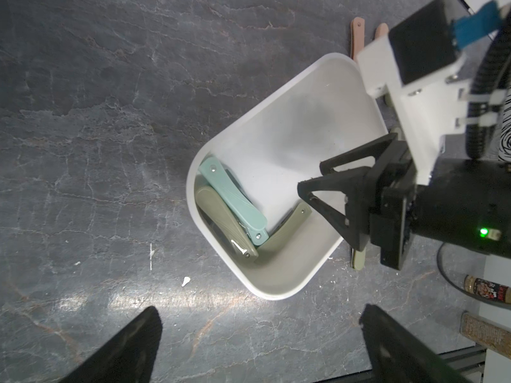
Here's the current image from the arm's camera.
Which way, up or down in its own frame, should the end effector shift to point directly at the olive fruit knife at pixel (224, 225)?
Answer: down
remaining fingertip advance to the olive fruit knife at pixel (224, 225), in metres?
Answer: about 0.126m
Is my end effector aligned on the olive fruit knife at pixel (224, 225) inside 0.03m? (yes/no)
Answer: no
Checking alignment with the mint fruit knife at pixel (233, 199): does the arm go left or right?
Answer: left
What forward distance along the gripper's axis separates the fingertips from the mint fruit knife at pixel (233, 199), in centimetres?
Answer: about 14.1cm
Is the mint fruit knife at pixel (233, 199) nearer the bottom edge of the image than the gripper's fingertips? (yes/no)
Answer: no
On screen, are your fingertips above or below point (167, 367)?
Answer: above
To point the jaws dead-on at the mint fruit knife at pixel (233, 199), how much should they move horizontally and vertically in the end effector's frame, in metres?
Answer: left by 0.028m, then down by 0.021m
